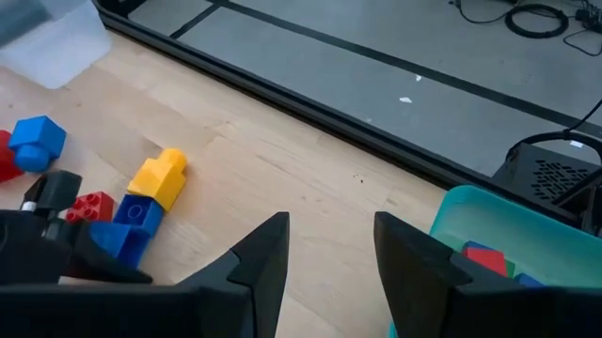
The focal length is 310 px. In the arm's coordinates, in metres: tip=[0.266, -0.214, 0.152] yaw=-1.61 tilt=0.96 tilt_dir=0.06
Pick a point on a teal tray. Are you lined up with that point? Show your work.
Teal tray: at (508, 234)
Spot straight below the gripper: (342, 305)
Error right in the picture ≈ 0.133 m
Error up in the picture ≈ 0.046 m
Picture right, in the arm's axes = (cos(yaw), sin(yaw)) = (cos(-1.61), sin(-1.61)) = (-0.039, -0.999)
Picture up, in the arm's axes = (-sin(yaw), cos(yaw)) = (0.999, -0.039)
Move = error right × picture right + error up × picture up = 0.133 × (-0.039, -0.999) + 0.046 × (0.999, -0.039) = (0.041, -0.135) m
Goal = tip + move = (0.266, -0.214) + (0.041, -0.135) = (0.307, -0.349) m
Length of the move = √(0.041² + (-0.135)²) = 0.141 m
Lined up (within 0.02 m)? 0.141 ≥ 0.02, so no
